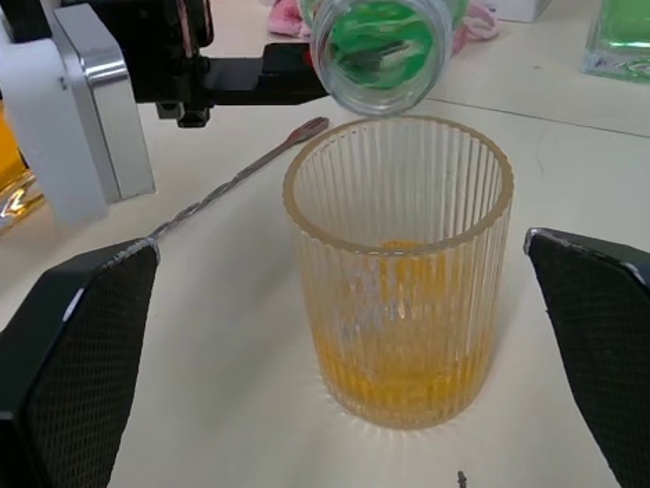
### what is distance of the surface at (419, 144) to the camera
About 18.9 cm.

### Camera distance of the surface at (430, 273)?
About 15.0 cm.

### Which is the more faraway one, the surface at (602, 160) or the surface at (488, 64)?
The surface at (488, 64).

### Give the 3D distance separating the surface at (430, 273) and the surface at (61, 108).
About 10.3 cm.

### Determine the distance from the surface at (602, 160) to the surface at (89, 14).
About 26.7 cm.

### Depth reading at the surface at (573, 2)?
About 44.3 cm.

